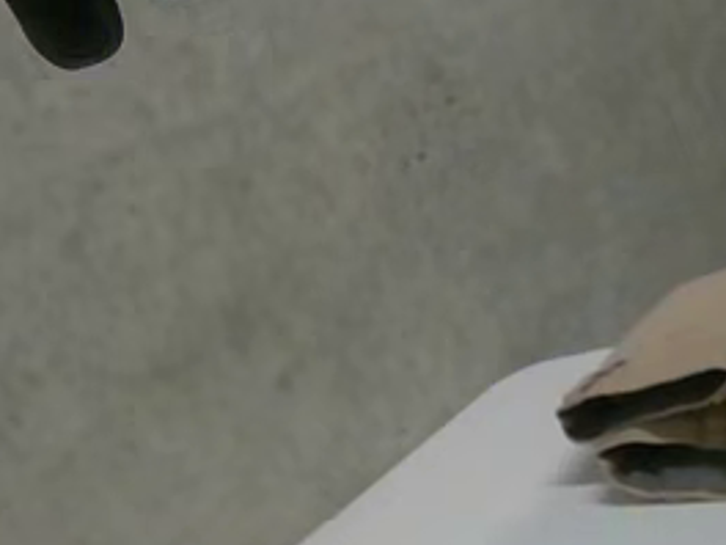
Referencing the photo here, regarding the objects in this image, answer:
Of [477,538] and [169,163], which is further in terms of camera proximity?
[169,163]

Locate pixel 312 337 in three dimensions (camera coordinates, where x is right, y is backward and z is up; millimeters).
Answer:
(-37, -836, -50)

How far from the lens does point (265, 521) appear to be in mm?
775

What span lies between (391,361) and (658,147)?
1.669ft

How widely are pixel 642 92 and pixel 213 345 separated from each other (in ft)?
2.176

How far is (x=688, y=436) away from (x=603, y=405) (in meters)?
0.071

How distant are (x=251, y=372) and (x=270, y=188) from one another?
143 millimetres

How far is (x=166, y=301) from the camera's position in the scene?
75.9 cm

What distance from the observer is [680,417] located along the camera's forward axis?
568mm

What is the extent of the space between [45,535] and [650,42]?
0.892 m

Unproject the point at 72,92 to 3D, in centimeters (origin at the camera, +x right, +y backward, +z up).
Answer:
(-18.8, -74.4, 11.8)

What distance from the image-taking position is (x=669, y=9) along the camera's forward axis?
1.292 m

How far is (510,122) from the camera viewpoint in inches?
41.11

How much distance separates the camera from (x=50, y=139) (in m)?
0.726

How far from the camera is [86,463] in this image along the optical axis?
0.699m

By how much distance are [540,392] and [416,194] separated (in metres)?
0.204

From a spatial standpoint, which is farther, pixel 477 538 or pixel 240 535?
pixel 240 535

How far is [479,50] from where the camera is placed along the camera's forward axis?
3.397 feet

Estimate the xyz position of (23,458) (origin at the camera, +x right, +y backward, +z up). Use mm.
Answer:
(-202, -674, -112)

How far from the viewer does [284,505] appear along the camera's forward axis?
791 millimetres
